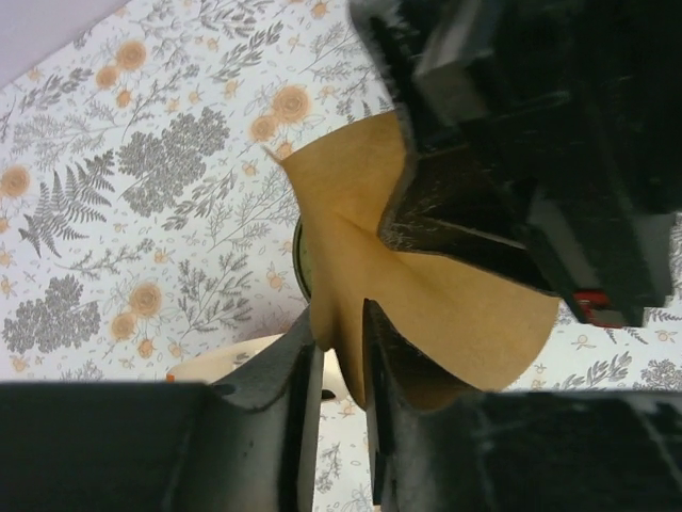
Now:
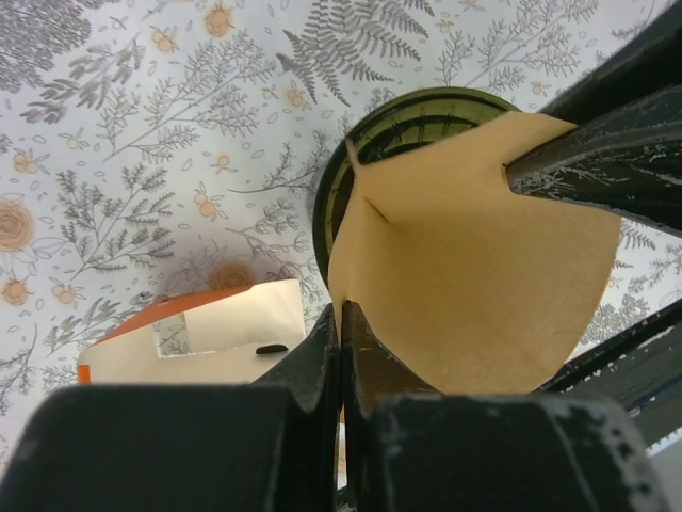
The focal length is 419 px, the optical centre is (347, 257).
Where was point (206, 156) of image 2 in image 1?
[275, 243]
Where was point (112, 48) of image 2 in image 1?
[217, 178]
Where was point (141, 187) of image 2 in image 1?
[230, 268]
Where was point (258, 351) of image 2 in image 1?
hidden
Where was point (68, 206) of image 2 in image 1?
[183, 284]
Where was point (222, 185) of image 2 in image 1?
[286, 263]
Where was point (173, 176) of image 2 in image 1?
[252, 259]
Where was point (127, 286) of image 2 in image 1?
[217, 343]
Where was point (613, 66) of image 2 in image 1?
moved
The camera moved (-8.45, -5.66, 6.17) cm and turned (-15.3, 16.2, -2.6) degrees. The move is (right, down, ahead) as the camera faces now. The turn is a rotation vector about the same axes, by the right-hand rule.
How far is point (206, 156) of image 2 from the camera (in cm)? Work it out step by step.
Same point in image 1: (275, 243)
Lens distortion: small
Without the rotation = (275, 243) rotated by (15.3, -16.2, 2.6) degrees = (139, 112)
Disparity in x = 139 - 206 = -67 px
Pixels from centre = 139 - 347 = -208 px
Depth = (focal length × move right - pixels from centre × move ahead) / disparity = (419 × (-8.45) - (-208) × 6.17) / (-67) = (-3540.55 - (-1283.36)) / (-67) = -2257.19 / (-67) = 33.7 cm
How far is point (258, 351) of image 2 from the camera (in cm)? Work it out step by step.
Same point in image 1: hidden, so can't triangulate
Depth by eye ≈ 35.2 cm
